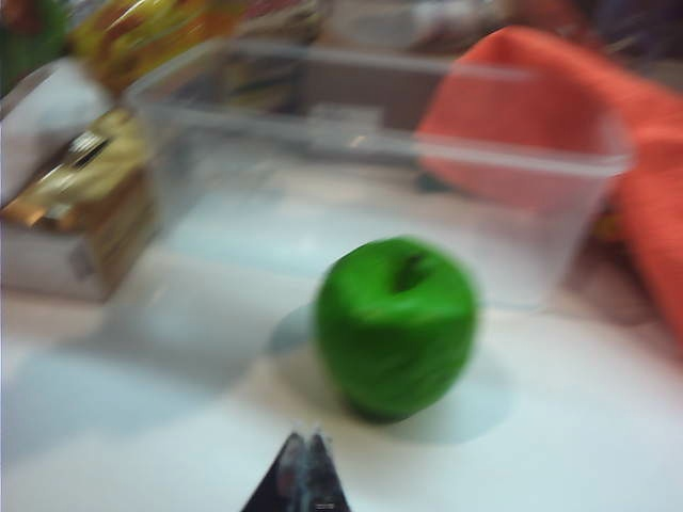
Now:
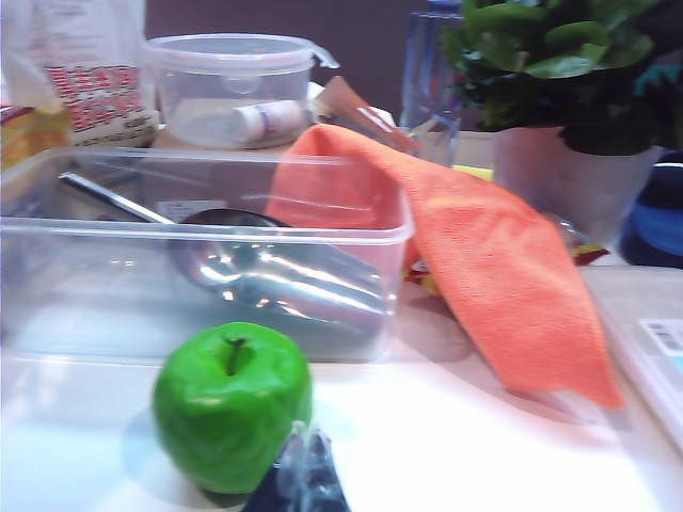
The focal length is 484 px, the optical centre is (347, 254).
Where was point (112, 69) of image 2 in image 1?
out of view
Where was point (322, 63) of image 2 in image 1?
out of view
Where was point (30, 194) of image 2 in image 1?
[193, 85]
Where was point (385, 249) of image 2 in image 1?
[583, 181]
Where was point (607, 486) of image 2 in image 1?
out of view
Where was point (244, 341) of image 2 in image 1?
[420, 258]
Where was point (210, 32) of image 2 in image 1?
out of view
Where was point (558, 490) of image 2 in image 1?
out of view
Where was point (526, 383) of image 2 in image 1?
out of view
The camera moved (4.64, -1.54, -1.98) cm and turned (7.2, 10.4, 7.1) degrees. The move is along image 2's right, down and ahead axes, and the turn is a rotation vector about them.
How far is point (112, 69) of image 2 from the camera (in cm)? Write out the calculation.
Match in image 1: out of view, so can't triangulate
Depth: about 43.0 cm
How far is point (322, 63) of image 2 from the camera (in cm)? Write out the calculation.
Match in image 1: out of view, so can't triangulate
Depth: about 48.2 cm
